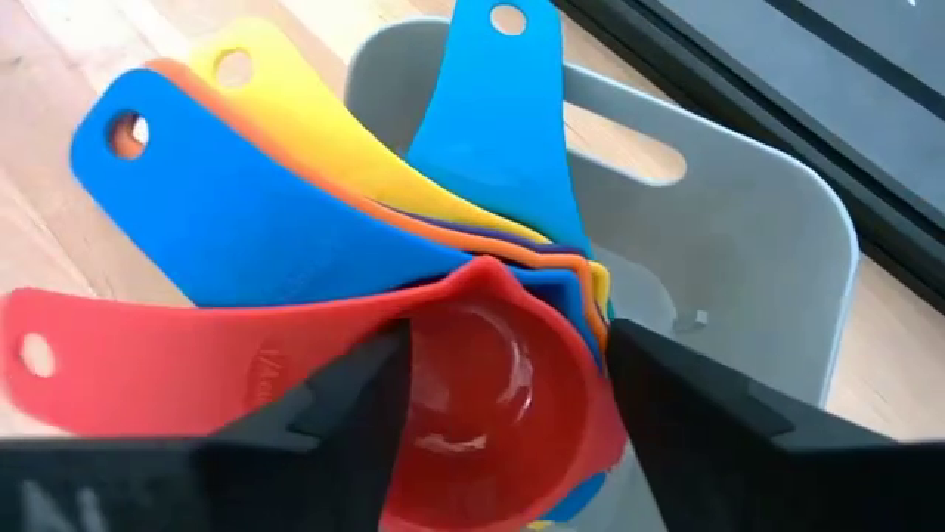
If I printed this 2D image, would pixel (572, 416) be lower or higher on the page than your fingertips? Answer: In the 2D image, pixel (572, 416) appears lower than the fingertips.
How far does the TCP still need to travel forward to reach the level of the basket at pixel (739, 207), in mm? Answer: About 36 millimeters.
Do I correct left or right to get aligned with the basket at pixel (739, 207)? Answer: Pretty sure it's right.
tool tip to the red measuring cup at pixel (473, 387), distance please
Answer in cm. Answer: About 1.4 centimeters.
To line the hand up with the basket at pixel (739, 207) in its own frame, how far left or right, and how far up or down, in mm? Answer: Move the gripper 66 millimeters to the right and 24 millimeters up.
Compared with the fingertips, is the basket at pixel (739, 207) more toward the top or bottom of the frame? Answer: The basket at pixel (739, 207) is closer to the top edge than the fingertips.
